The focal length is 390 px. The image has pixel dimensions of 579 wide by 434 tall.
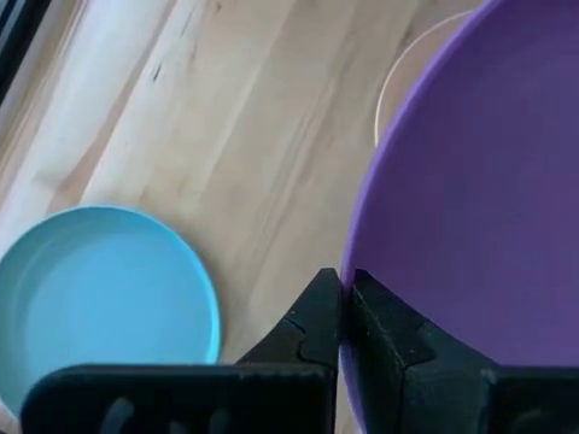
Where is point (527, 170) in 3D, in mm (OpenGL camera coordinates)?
(76, 15, -121)

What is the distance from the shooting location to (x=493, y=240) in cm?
12.4

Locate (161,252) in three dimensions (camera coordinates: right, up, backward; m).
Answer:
(-0.101, -0.028, -0.314)

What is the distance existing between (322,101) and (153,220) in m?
0.160

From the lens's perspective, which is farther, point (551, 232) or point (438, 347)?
point (551, 232)

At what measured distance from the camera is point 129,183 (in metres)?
0.323

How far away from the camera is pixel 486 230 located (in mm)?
122

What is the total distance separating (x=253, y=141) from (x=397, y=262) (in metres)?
0.224

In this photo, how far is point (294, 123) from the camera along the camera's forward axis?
0.313 meters

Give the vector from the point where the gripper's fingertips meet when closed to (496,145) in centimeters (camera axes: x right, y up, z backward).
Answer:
(4.6, 4.2, -0.6)

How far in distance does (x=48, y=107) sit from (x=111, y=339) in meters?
0.196

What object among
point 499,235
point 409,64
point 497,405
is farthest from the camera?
point 409,64

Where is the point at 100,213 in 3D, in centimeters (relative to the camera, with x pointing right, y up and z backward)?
(-14.6, 0.2, -31.0)

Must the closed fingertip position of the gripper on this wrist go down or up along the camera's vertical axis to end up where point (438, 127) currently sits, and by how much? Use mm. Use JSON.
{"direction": "up", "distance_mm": 45}

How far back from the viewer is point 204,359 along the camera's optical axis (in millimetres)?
307

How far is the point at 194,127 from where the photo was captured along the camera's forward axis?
0.320 meters

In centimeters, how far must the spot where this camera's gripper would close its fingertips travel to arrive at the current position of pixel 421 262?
2.5

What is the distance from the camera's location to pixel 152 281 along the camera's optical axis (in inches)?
12.40

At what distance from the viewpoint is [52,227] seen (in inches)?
12.28

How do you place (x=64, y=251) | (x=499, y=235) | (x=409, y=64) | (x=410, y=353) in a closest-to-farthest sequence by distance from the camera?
1. (x=410, y=353)
2. (x=499, y=235)
3. (x=409, y=64)
4. (x=64, y=251)

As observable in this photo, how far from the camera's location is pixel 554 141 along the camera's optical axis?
0.119 m

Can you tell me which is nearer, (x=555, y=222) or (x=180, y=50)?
(x=555, y=222)

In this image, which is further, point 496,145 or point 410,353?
point 496,145

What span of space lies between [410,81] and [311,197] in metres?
0.118

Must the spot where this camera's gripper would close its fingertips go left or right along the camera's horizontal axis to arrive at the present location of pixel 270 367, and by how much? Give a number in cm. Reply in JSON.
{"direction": "left", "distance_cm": 1.8}

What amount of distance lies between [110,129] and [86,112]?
0.082ft

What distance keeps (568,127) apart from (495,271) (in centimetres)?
5.2
